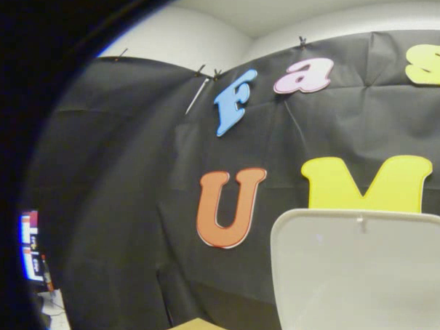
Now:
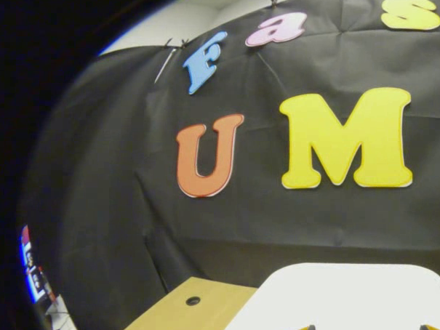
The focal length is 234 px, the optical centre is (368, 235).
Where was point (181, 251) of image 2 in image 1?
[192, 293]
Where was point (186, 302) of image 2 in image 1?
out of view
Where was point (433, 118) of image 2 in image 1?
out of view
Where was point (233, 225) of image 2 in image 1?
[247, 281]
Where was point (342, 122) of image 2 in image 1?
[362, 192]
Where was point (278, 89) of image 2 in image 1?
[302, 146]
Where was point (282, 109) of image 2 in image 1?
[304, 171]
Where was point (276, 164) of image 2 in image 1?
hidden
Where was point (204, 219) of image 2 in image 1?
[219, 269]
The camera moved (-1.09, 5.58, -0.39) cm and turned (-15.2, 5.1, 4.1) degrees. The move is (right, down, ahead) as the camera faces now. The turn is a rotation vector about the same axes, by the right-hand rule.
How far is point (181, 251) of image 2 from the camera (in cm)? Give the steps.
Same point in image 1: (192, 293)
Lens distortion: too large to triangulate
Estimated depth: about 69.1 cm
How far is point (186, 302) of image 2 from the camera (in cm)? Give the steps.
Same point in image 1: out of view, so can't triangulate
Estimated depth: about 55.8 cm
